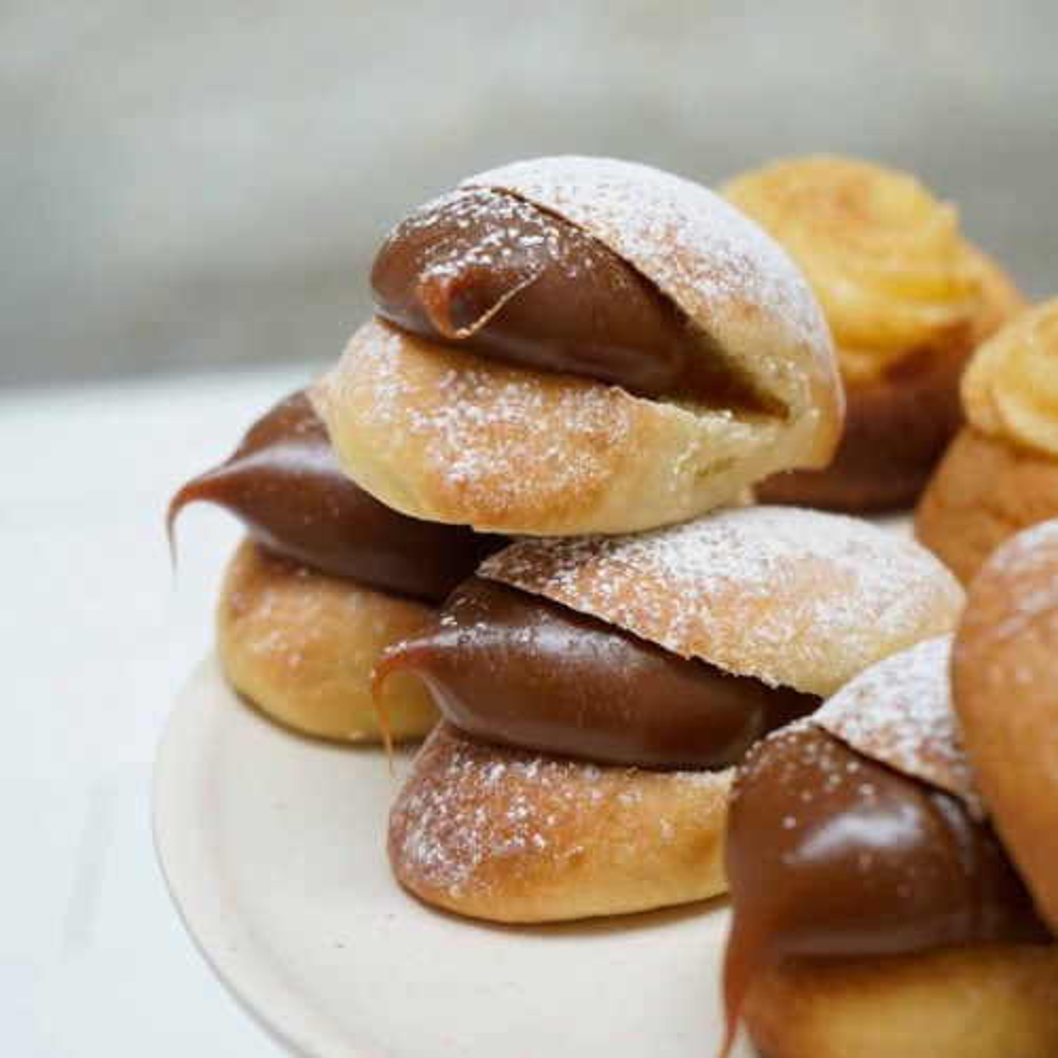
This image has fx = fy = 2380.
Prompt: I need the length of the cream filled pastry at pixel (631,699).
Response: ~8.2 centimetres

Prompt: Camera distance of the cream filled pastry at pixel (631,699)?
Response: ~32.4 centimetres

